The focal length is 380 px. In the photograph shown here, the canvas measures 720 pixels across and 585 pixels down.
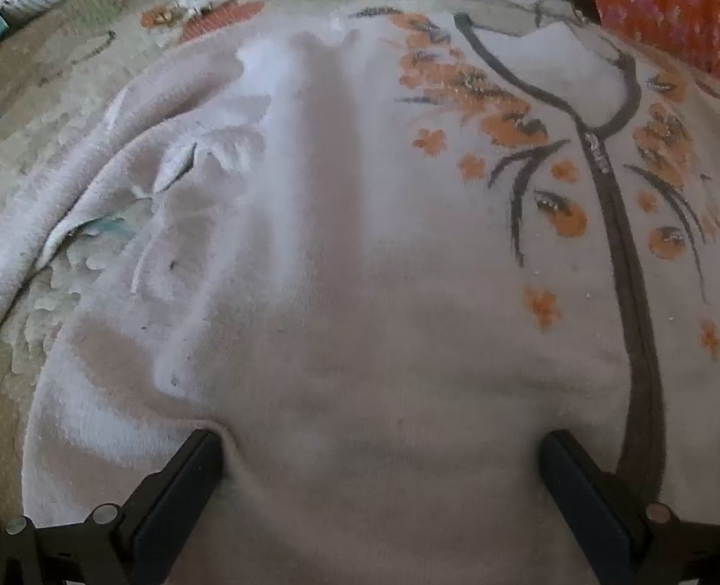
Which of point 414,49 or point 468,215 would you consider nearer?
point 468,215

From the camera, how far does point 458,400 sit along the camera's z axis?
0.365 feet

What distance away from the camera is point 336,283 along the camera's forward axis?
0.131 metres

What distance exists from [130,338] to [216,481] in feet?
0.220

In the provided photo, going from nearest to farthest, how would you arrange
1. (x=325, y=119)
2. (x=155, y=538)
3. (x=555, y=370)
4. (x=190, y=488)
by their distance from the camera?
(x=155, y=538), (x=190, y=488), (x=555, y=370), (x=325, y=119)

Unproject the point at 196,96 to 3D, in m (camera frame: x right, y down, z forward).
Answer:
(-0.103, -0.124, 0.196)

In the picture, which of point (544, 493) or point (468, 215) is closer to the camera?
point (544, 493)

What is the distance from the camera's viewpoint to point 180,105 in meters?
0.188

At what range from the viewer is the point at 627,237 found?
0.133 m

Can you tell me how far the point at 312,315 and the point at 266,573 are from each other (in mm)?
85

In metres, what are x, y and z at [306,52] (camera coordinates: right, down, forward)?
(-0.038, -0.166, 0.219)

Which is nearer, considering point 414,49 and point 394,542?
point 394,542

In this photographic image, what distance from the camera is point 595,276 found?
12.4 cm

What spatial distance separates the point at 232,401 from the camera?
0.113 meters

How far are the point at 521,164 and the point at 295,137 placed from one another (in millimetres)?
109

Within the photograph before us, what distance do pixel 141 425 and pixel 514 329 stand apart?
0.433ft

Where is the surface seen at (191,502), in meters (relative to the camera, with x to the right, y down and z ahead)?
(-0.046, 0.054, 0.081)

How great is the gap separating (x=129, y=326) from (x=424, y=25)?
11.43 inches

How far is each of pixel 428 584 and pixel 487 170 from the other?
0.164 meters

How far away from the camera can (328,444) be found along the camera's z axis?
0.105m

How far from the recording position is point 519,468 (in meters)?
0.099

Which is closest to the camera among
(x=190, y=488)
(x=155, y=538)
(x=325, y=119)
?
(x=155, y=538)

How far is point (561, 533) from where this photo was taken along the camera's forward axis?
8.5 centimetres
